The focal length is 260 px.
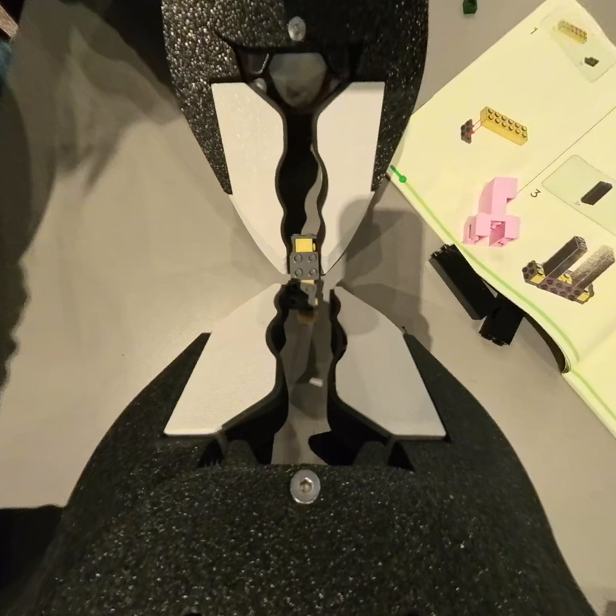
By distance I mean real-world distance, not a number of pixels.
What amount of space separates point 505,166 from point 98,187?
0.871 ft

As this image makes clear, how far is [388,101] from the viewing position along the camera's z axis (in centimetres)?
10.2

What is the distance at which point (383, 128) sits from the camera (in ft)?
0.354

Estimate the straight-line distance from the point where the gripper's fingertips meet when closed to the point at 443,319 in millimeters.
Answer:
92

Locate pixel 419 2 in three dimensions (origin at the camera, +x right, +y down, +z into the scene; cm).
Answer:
(3.7, -10.1, 8.5)

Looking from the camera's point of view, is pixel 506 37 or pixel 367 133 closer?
pixel 367 133

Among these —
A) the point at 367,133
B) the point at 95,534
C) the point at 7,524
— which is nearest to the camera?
the point at 95,534

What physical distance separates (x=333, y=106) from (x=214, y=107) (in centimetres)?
4.7

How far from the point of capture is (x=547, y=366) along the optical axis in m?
0.168

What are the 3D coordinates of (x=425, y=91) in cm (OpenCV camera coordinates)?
(7.8, -14.4, 17.2)

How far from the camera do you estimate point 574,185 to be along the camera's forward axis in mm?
166

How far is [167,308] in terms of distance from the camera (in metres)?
0.164

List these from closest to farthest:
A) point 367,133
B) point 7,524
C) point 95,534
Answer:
point 95,534, point 367,133, point 7,524

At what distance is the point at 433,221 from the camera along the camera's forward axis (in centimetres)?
16.9

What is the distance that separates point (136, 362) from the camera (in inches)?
6.40

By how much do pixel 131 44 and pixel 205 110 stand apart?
138 mm

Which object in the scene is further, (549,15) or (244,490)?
(549,15)

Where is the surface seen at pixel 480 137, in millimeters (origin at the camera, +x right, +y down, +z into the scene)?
(115, -113, 171)

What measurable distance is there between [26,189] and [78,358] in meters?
0.113

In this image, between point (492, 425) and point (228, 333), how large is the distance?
0.083 meters

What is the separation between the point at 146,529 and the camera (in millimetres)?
44

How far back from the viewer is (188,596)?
3.8 centimetres

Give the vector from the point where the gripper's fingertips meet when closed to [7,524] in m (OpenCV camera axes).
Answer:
(-0.182, 0.141, 0.013)

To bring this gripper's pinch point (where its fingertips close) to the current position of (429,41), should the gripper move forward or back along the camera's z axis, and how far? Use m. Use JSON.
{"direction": "forward", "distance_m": 0.030}

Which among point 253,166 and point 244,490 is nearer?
point 244,490

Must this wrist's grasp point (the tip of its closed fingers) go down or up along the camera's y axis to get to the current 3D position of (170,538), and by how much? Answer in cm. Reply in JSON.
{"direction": "down", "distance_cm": 4.8}

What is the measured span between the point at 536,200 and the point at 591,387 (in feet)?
0.408
